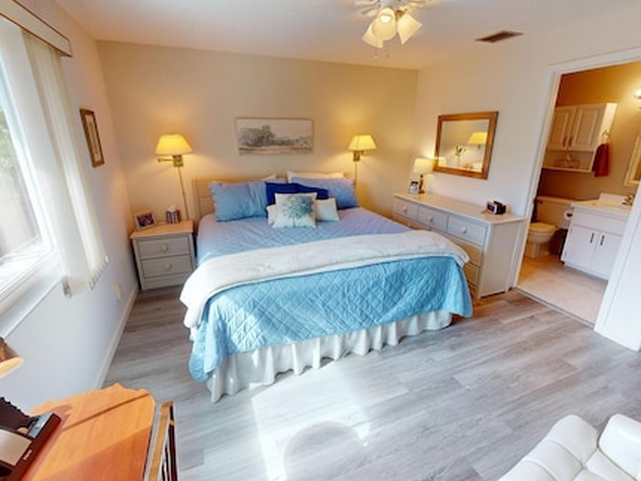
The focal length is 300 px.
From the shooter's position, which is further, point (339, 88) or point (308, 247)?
point (339, 88)

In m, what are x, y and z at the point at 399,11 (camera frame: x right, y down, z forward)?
(0.44, -1.29, 1.66)

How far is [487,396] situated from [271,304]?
1.38 metres

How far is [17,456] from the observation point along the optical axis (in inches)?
29.1

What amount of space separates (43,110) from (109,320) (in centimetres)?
138

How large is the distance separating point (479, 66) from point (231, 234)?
9.59 ft

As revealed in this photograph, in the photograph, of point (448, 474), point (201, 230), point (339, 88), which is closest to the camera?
point (448, 474)

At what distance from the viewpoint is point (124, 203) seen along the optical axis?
2.91 meters

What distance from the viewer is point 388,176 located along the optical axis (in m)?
4.07

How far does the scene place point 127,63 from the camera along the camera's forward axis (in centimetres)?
274

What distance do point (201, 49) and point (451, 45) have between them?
2.36m

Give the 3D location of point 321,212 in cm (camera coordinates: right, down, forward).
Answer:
(2, -28, 295)

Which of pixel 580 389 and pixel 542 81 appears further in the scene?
pixel 542 81

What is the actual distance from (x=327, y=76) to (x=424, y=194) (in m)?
1.83

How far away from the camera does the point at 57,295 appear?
5.07ft

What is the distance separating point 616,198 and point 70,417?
15.4 ft

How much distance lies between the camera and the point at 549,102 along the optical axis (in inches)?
96.4

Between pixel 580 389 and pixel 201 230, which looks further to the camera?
pixel 201 230

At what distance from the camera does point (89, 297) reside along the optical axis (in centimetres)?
190

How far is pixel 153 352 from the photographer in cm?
216

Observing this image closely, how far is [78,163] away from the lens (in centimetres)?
169

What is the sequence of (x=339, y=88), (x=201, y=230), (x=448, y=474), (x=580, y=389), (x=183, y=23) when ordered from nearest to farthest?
(x=448, y=474) → (x=580, y=389) → (x=183, y=23) → (x=201, y=230) → (x=339, y=88)

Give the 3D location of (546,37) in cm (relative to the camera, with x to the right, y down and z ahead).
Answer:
(183, -164, 239)
